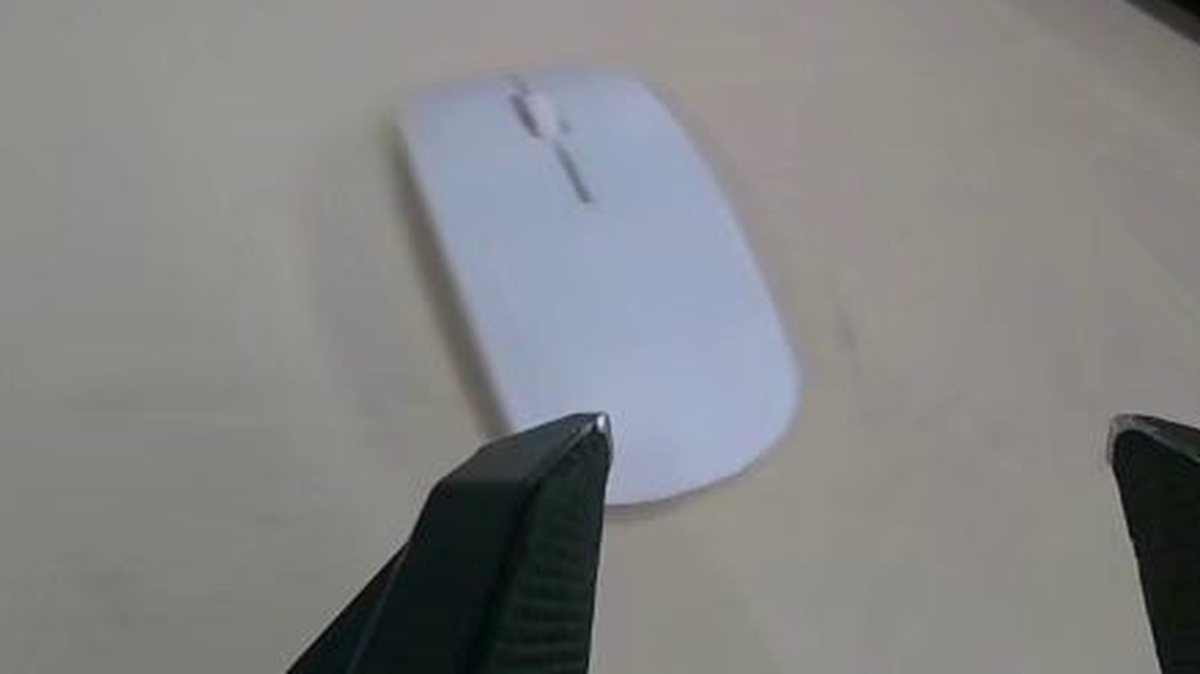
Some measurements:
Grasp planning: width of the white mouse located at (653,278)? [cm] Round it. 6cm
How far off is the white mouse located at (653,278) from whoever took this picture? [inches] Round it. 9in
